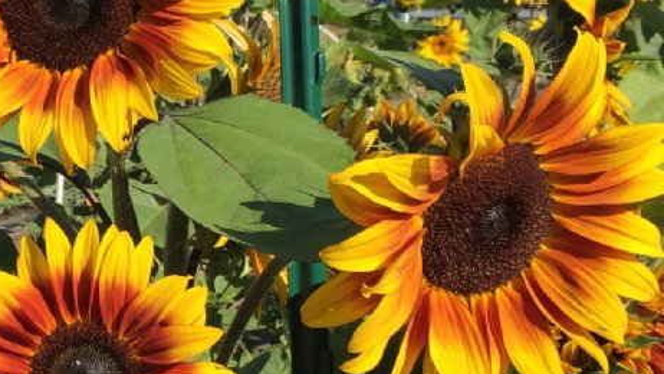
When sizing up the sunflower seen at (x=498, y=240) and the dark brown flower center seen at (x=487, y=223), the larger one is the sunflower.
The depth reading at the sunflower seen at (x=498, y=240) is 624 mm.
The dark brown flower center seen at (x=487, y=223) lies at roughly 611 mm from the camera.
